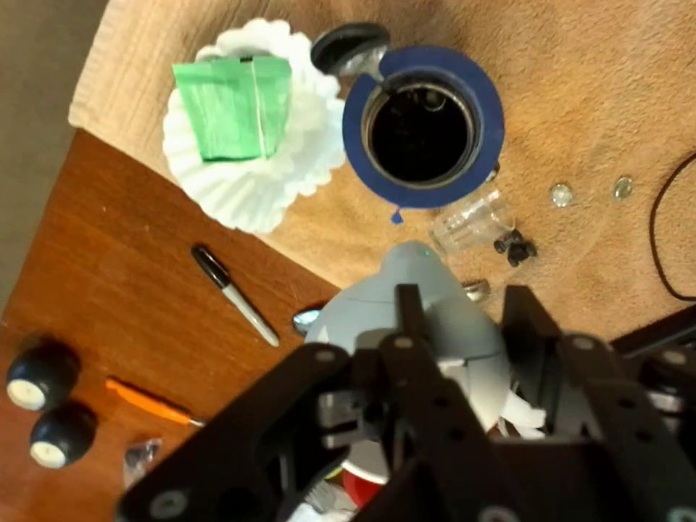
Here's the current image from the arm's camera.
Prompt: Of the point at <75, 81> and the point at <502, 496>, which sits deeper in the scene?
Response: the point at <75, 81>

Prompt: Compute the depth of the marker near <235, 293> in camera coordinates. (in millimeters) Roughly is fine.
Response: 543 mm

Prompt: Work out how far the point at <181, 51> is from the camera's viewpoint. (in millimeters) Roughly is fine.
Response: 439 mm

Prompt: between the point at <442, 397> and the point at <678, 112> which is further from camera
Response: the point at <678, 112>

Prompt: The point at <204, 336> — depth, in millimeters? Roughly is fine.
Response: 582 mm

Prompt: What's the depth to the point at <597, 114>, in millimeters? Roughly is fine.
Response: 426 mm

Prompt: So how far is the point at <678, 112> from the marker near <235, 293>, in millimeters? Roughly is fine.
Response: 424 mm

